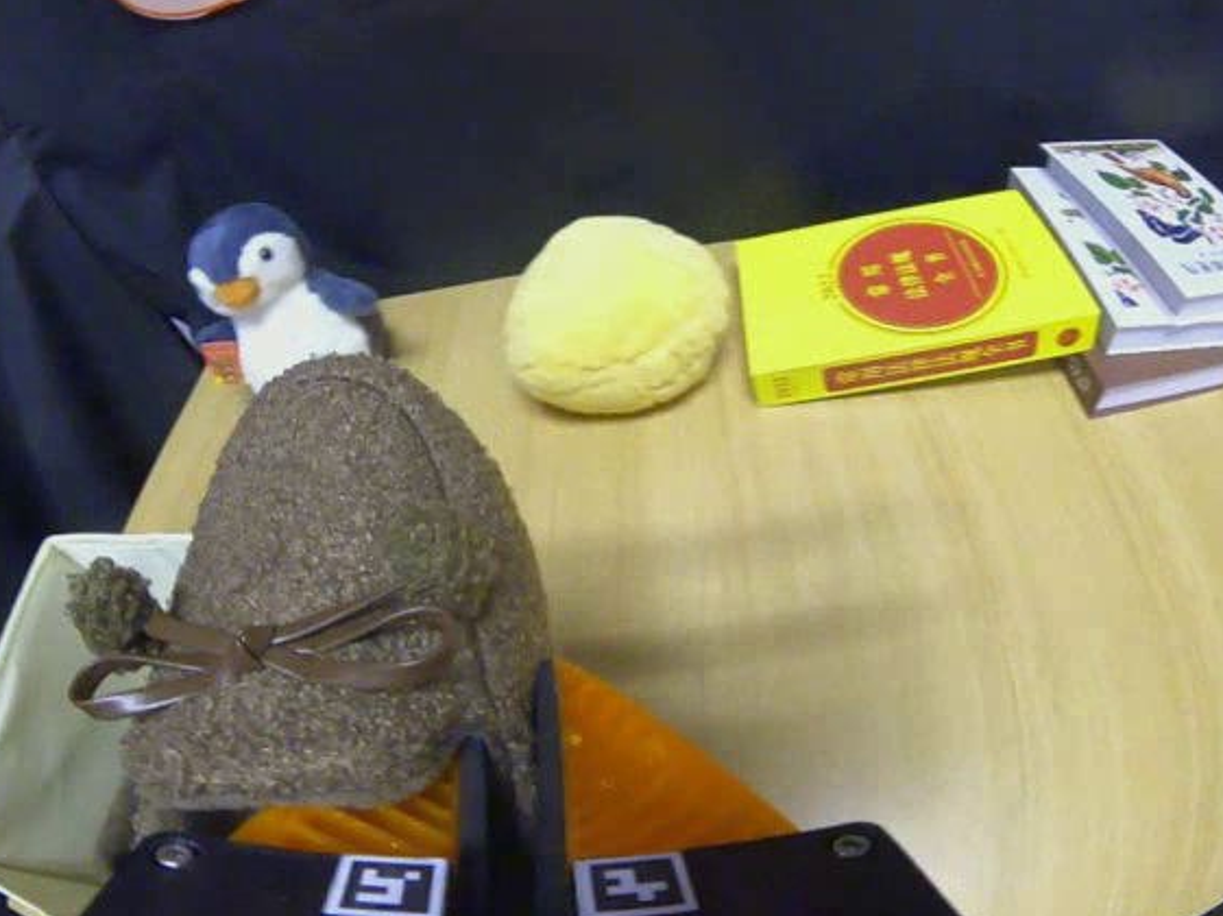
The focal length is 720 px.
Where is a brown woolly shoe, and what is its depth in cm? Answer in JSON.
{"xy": [332, 592], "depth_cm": 12.6}
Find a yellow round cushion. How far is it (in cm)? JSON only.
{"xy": [618, 312], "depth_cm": 47.7}
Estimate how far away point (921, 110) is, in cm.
55.6
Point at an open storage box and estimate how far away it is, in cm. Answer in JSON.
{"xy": [27, 742], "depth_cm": 28.3}
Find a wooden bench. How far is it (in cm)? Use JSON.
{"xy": [1062, 611], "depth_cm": 31.2}
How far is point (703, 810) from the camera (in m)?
0.083
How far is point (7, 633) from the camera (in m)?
0.305
